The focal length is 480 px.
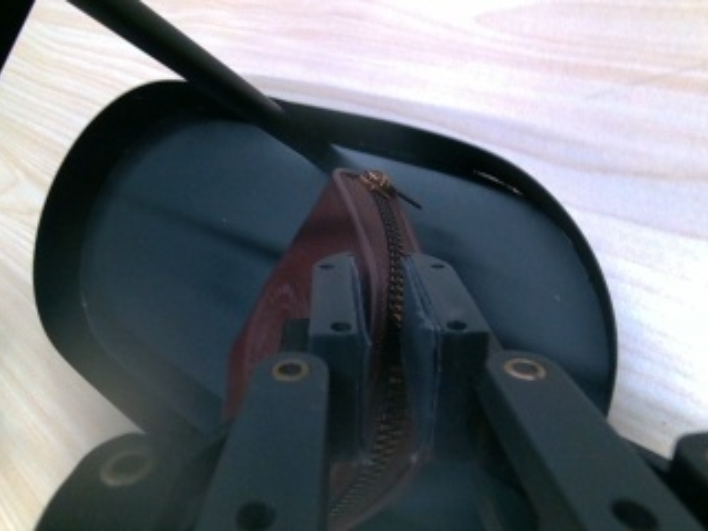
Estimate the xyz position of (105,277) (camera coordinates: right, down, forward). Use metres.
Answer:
(-0.147, 0.007, 0.277)

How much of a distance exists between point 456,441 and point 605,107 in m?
0.148

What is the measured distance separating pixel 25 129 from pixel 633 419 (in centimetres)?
42.9

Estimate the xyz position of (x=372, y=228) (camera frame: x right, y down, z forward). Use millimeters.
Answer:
(5, -11, 144)

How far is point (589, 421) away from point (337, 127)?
165mm

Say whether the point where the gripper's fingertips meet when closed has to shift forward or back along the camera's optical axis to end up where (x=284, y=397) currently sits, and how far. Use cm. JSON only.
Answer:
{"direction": "back", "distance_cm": 4.7}

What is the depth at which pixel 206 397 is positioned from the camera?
0.224 metres

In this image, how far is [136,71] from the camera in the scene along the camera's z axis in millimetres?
311

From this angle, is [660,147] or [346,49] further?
[346,49]

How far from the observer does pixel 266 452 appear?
0.182ft

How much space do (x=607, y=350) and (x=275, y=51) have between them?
0.704ft

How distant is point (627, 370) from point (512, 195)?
7.0 centimetres

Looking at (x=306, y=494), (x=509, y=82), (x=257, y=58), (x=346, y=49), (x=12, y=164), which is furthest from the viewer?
(x=12, y=164)

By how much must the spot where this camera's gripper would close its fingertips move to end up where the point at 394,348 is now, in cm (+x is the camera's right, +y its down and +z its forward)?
(0.5, 1.3, 0.2)

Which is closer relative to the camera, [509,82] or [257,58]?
[509,82]

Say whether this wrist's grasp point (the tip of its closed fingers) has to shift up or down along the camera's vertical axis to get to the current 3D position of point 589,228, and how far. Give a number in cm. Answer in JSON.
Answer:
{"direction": "up", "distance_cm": 1.9}

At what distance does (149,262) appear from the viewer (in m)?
0.262

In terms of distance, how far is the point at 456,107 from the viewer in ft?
0.666

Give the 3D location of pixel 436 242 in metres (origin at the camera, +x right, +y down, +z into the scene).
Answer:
(0.032, -0.009, 0.190)

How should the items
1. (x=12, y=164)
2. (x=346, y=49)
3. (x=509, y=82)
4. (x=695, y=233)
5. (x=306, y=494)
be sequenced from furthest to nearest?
1. (x=12, y=164)
2. (x=346, y=49)
3. (x=509, y=82)
4. (x=695, y=233)
5. (x=306, y=494)

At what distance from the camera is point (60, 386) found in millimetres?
275

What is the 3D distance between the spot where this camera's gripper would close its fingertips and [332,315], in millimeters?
29

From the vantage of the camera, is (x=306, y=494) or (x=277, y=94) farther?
(x=277, y=94)

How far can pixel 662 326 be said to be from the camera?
154mm

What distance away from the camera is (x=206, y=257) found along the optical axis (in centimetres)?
24.3

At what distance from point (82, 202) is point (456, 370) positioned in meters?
0.284

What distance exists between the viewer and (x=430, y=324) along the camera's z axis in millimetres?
82
